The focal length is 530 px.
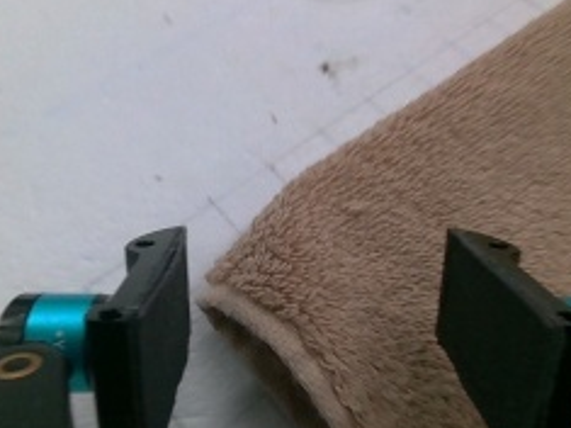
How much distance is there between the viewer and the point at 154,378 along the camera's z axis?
73 millimetres

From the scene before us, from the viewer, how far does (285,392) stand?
107 mm

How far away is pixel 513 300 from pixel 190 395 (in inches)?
2.81

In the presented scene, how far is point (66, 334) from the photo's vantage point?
0.075 metres

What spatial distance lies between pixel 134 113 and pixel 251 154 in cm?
3.8

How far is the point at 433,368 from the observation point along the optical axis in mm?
103

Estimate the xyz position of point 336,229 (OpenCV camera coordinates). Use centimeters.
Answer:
(1.2, 0.4, 12.6)

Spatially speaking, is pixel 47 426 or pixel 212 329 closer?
pixel 47 426

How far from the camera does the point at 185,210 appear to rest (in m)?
0.141

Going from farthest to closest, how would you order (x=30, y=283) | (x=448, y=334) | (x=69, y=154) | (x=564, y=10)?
(x=564, y=10) → (x=69, y=154) → (x=30, y=283) → (x=448, y=334)

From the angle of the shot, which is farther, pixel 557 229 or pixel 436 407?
pixel 557 229

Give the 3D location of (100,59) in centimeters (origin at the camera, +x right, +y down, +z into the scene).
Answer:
(-6.0, -5.0, 17.0)

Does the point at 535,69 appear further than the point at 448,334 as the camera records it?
Yes

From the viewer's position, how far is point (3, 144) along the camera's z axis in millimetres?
150

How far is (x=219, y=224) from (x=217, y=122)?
3.6 centimetres

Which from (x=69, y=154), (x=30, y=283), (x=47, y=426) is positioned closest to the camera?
(x=47, y=426)

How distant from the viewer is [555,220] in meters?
0.140

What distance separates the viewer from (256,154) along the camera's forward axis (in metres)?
0.152

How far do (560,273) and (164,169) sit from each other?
0.344 ft

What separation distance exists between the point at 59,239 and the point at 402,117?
103 mm

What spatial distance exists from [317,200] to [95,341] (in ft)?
0.242

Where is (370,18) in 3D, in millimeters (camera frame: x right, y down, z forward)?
(29, -67, 186)

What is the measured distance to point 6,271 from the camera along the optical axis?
0.129m
